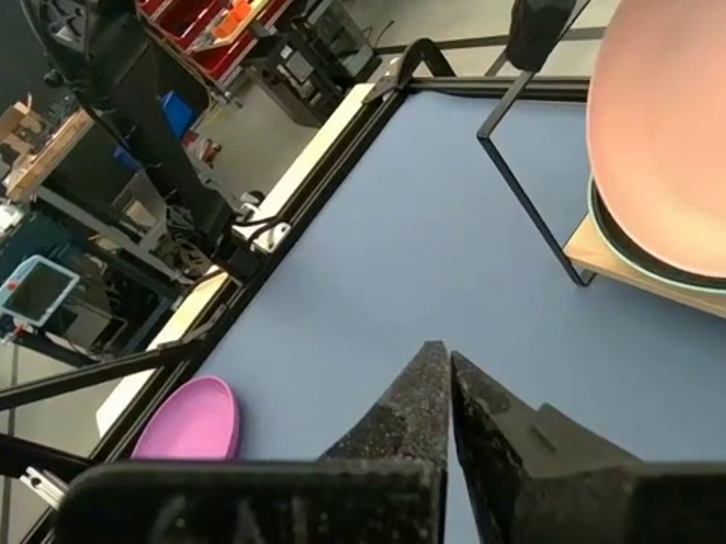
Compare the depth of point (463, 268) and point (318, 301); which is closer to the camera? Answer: point (463, 268)
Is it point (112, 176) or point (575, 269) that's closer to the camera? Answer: point (575, 269)
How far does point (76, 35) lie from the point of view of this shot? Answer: 0.404 metres
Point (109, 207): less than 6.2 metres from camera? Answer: yes
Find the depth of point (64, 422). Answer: 2.678 metres
